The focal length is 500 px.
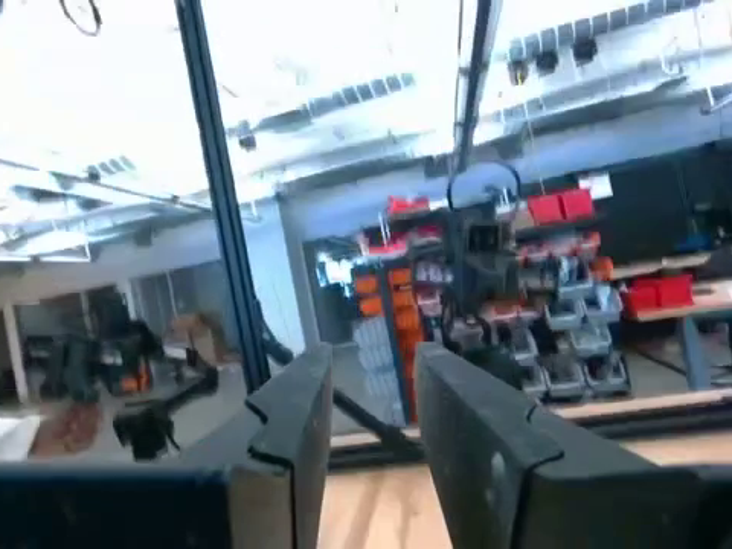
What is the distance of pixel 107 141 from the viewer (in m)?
3.807

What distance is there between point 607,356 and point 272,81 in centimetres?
279.2

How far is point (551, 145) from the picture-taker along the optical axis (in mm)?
4308

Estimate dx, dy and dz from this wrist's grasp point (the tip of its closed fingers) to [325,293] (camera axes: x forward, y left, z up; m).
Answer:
(4.337, 0.377, -0.153)

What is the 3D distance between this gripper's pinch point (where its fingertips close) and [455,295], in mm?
543

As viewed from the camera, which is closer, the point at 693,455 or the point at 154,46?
the point at 693,455

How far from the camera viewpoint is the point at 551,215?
2.338 meters

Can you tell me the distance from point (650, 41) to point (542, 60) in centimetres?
77.2

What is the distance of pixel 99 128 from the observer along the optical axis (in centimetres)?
363.2

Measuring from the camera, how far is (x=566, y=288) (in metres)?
2.282

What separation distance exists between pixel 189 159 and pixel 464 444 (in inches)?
181.45

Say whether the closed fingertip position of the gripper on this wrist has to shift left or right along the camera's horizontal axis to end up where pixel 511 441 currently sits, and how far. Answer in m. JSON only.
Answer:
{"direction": "right", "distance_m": 0.018}

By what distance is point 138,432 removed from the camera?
0.820 m

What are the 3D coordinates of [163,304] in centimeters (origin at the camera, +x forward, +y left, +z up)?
(454.5, 193.0, -28.4)

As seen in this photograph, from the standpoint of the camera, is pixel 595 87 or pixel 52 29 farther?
pixel 595 87

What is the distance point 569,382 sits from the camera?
231.8cm

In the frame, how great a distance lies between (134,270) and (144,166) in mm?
997

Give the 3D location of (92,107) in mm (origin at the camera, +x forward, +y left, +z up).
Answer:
(3362, 1964, 1198)

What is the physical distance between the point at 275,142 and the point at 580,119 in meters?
2.580

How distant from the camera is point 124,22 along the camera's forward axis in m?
2.721

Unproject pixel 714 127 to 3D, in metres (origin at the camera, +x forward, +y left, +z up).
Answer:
(4.201, -2.779, 1.181)

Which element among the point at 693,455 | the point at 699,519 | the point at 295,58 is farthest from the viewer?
the point at 295,58

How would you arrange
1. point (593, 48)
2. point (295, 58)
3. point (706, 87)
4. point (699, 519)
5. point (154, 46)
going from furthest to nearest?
point (706, 87) > point (593, 48) > point (295, 58) > point (154, 46) > point (699, 519)

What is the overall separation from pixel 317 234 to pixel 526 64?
2.152m

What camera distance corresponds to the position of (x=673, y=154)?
4.098 meters

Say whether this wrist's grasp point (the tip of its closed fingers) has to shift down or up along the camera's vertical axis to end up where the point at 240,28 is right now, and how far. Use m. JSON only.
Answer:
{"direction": "up", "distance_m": 1.552}

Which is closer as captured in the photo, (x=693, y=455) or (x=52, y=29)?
(x=693, y=455)
